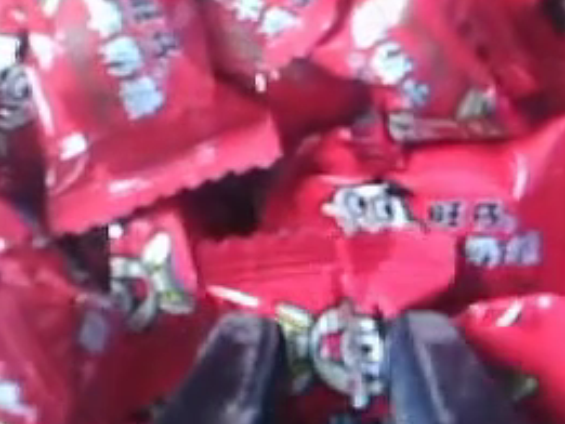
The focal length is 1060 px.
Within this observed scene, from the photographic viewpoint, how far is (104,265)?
13.2cm

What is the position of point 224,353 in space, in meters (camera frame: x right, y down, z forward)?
(-0.006, 0.014, 0.107)

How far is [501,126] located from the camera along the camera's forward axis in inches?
4.87

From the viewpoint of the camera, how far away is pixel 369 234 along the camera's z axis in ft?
0.42

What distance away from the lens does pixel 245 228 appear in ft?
0.45

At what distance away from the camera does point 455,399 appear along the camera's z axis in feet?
0.32

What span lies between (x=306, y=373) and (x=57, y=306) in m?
0.03

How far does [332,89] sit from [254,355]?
0.122 ft

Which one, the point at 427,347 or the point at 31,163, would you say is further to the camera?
the point at 31,163

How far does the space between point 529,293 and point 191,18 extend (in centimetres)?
5.3

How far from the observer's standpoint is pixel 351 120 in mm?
131

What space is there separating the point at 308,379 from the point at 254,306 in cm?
1.1

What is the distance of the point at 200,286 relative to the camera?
0.423 feet

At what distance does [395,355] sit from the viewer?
0.12 meters

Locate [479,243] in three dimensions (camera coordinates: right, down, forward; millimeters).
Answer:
(23, 4, 126)

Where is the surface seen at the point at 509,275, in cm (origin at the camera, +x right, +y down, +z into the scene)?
(2.7, 0.8, 12.7)

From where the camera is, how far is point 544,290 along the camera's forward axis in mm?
128

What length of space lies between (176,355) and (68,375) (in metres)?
0.01
